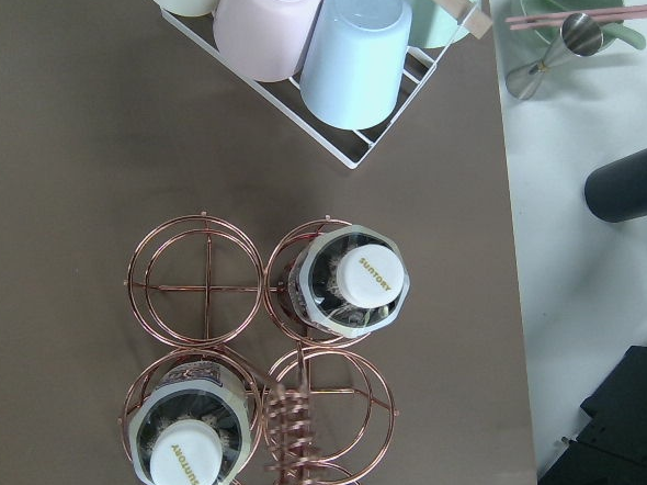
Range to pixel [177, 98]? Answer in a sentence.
The z-distance from the camera to pixel [177, 98] is 45.8 cm.
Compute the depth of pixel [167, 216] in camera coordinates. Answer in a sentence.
Measured from the camera, pixel [167, 216] is 44.2 cm away.
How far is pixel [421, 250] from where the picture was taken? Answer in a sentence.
In camera coordinates, pixel [421, 250] has a depth of 47.3 cm.
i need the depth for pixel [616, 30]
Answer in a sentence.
Pixel [616, 30] appears at a camera distance of 58.9 cm.
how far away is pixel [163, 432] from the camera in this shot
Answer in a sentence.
The estimated depth of pixel [163, 432] from the camera is 23.6 cm.
